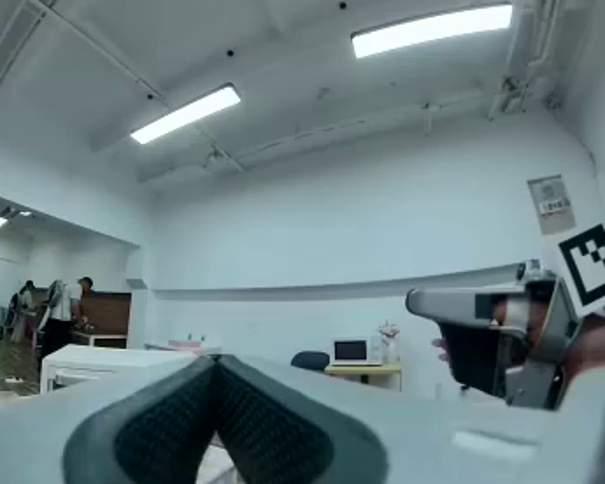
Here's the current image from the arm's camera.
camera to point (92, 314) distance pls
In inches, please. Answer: 147.3 inches
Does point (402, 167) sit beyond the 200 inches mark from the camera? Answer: nope
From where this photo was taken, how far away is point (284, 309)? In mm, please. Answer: 3031 millimeters
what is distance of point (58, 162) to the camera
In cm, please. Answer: 218.4 centimeters
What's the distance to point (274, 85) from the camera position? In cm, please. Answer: 245.8 centimeters
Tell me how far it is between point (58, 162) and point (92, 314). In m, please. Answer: 3.008 meters
